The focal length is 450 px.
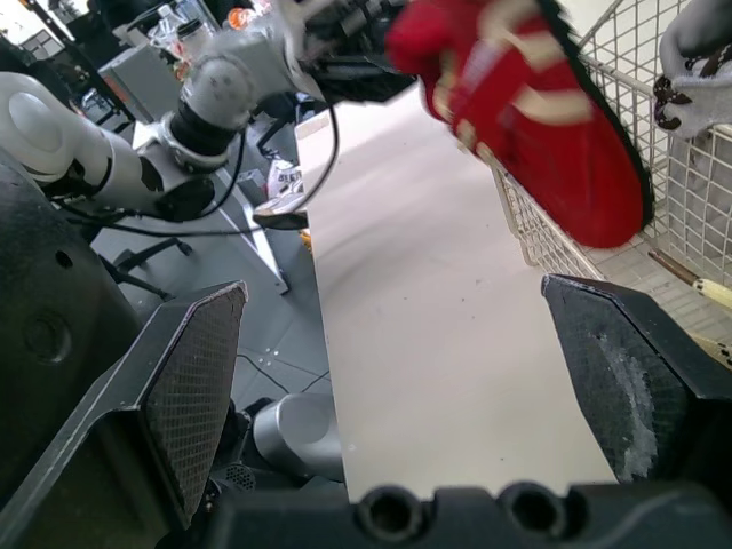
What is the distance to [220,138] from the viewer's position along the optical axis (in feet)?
1.337

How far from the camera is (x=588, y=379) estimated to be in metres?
0.083

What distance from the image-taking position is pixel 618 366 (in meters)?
0.073

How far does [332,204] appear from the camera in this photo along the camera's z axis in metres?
0.522

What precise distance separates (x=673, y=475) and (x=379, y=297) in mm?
337

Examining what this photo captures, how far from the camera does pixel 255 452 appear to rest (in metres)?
0.451

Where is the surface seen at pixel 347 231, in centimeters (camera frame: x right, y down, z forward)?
(-2.1, -4.2, 47.7)

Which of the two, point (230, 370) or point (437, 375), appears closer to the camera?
point (230, 370)

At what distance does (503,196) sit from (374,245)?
171 millimetres

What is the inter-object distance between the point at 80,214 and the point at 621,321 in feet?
1.355

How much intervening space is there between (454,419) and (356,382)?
88mm

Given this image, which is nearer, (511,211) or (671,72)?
(671,72)

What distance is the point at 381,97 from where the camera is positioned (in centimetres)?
32.5

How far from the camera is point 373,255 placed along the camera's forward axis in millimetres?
435

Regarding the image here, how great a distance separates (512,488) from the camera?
5.3 cm

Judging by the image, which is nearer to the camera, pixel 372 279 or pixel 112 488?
pixel 112 488

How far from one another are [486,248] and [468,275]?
0.030 metres

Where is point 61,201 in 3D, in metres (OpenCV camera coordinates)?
(-0.242, -0.054, 0.349)

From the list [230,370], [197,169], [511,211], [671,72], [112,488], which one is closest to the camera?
[112,488]

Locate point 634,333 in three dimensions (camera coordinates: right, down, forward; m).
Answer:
(0.041, 0.010, 0.069)

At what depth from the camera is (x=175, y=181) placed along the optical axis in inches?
16.53

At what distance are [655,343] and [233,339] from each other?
0.078 metres

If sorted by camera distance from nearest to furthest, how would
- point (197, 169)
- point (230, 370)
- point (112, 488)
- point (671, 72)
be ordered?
point (112, 488) → point (230, 370) → point (671, 72) → point (197, 169)
